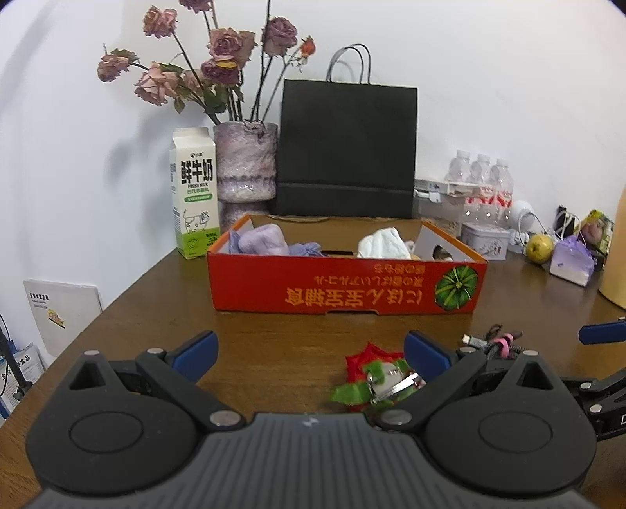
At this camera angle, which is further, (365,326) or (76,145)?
(76,145)

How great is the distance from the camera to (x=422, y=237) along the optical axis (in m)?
0.498

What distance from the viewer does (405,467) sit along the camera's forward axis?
0.141 ft

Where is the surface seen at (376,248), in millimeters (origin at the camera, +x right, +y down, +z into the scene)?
(84, -16, 369)

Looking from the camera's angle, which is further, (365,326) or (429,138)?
(429,138)

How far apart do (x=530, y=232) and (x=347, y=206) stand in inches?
20.42

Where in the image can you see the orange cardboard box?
(346, 288)

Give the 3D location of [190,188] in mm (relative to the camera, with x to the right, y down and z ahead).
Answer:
(-204, -123, 452)

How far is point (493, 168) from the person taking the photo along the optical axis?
1.952 feet

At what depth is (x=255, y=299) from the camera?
31.5 cm

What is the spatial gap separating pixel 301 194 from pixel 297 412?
0.397 metres

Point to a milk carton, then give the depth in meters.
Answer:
(195, 194), 0.459 meters

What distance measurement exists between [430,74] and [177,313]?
0.689m

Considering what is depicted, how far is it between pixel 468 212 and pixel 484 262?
34.5cm

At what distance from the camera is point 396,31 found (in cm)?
49.5

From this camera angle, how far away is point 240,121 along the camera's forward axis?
1.488 ft

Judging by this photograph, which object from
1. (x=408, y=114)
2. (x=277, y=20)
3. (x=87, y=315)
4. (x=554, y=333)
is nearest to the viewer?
(x=554, y=333)

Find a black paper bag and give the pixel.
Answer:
[346,151]

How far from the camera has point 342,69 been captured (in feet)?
1.747

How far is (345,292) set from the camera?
12.29 inches
